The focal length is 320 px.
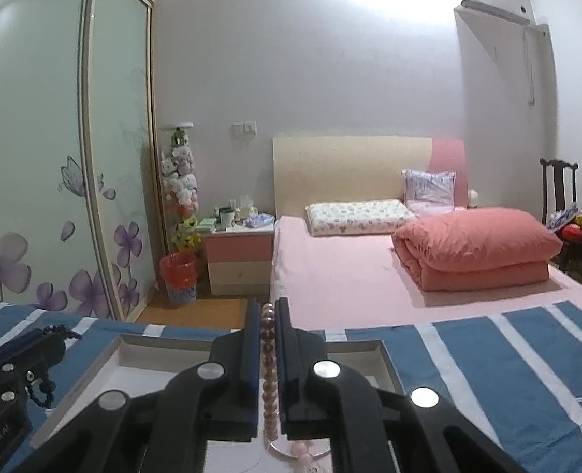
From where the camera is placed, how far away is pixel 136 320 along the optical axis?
5.749ft

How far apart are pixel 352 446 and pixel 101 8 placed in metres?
2.046

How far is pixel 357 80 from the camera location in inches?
80.61

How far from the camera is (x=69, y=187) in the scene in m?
1.201

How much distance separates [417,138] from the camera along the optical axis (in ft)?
6.887

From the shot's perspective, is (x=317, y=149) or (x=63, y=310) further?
(x=317, y=149)

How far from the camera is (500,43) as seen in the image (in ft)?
6.320

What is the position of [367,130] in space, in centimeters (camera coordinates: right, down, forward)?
(55.6, -75.0, 213.9)

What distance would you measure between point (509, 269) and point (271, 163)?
1.659 meters

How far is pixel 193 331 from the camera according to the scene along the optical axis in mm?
419

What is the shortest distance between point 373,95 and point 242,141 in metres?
1.002

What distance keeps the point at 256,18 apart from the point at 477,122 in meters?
1.867

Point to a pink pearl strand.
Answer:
[268, 390]

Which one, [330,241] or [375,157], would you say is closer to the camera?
[330,241]

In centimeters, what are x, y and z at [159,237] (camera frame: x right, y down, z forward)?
(-97.3, 1.0, 221.9)

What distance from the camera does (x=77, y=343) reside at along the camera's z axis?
36.4cm

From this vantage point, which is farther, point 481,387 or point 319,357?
point 481,387

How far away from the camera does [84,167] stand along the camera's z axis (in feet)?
4.304
